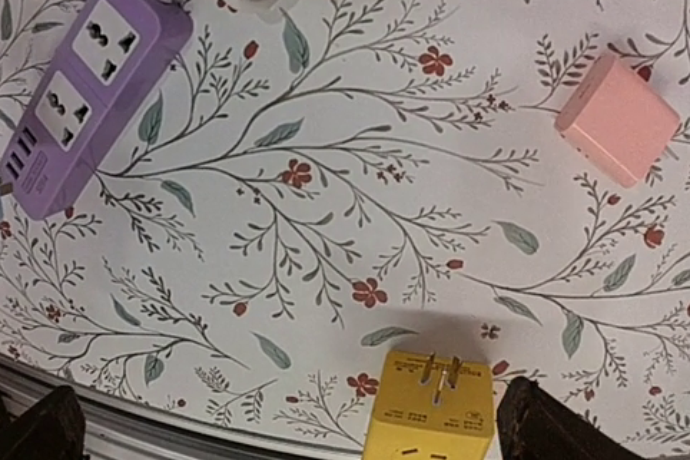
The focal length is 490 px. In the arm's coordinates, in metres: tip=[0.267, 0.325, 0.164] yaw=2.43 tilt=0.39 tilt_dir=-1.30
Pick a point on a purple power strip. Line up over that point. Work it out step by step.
Purple power strip: at (126, 37)
Where the gripper would land: (391, 205)
Offset right in the picture ≈ -0.126 m
Offset up in the picture ≈ 0.085 m
Picture right, in the arm's axes = (cos(yaw), sin(yaw)) = (cos(2.43), sin(2.43)) = (-0.757, 0.653)
Picture up, in the arm's axes = (-sin(yaw), cos(yaw)) = (-0.653, -0.757)
Move = offset right · picture right + offset up · picture up = -0.126 · (-0.757, 0.653) + 0.085 · (-0.653, -0.757) = (0.040, -0.147) m
Target = tip + move = (0.267, 0.325) + (0.040, -0.147) = (0.307, 0.178) m
Length of the move = √(0.040² + (-0.147)²) = 0.152 m
Lined up before the move (within 0.02 m)? 0.152 ≥ 0.02, so no
